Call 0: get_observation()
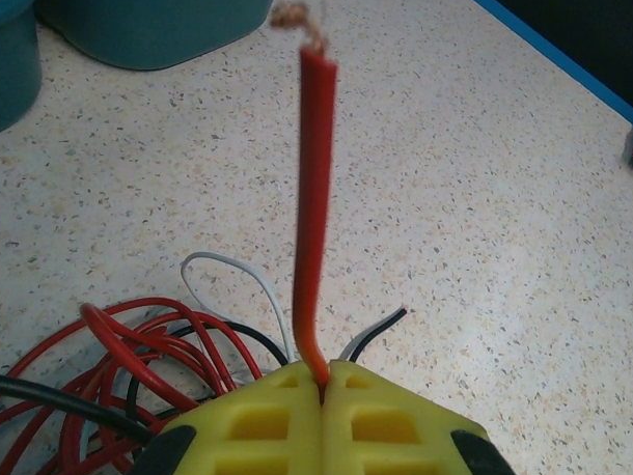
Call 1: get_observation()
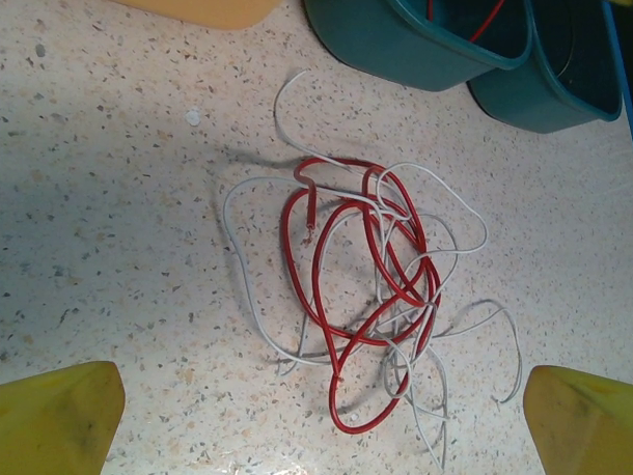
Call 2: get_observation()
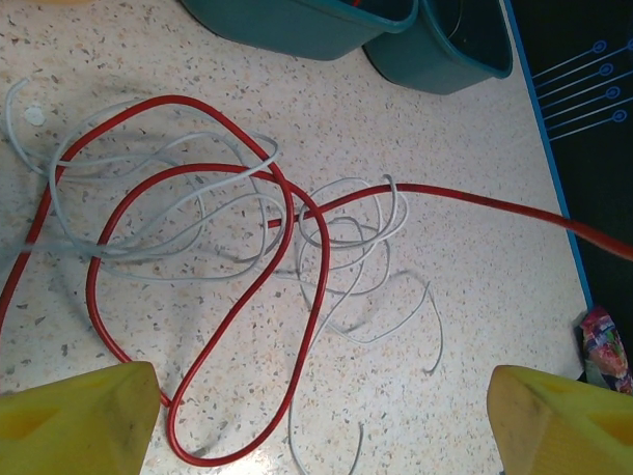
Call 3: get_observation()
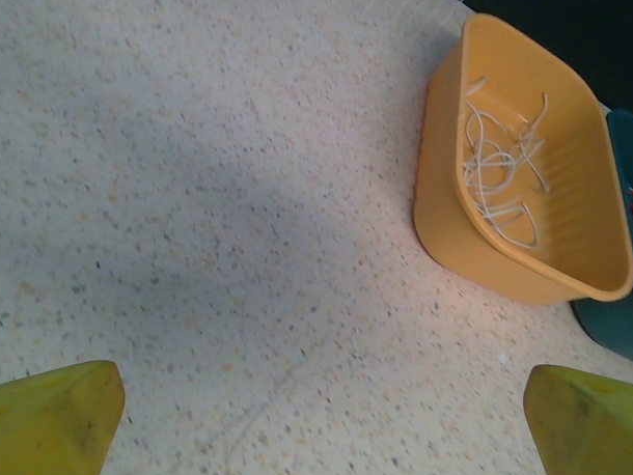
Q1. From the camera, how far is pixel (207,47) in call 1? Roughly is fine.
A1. I'd say 8 inches.

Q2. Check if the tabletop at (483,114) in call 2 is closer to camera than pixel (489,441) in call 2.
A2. No.

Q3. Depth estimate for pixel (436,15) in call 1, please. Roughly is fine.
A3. The depth is 13 inches.

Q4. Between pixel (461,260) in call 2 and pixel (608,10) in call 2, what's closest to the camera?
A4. I'd say pixel (461,260) in call 2.

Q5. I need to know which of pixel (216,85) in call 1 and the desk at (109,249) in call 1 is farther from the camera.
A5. It's pixel (216,85) in call 1.

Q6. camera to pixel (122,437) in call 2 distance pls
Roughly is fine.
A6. Looks like 3 inches.

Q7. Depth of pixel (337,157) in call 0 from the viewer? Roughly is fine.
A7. It's 10 inches away.

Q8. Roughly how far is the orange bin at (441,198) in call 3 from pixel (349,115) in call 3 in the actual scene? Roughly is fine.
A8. They're about 4 inches apart.

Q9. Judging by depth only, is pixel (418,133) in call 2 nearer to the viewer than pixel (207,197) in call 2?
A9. No.

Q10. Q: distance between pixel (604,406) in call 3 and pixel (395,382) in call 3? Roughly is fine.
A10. Straight line: 7 inches.

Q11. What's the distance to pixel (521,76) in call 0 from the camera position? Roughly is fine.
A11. Maybe 16 inches.

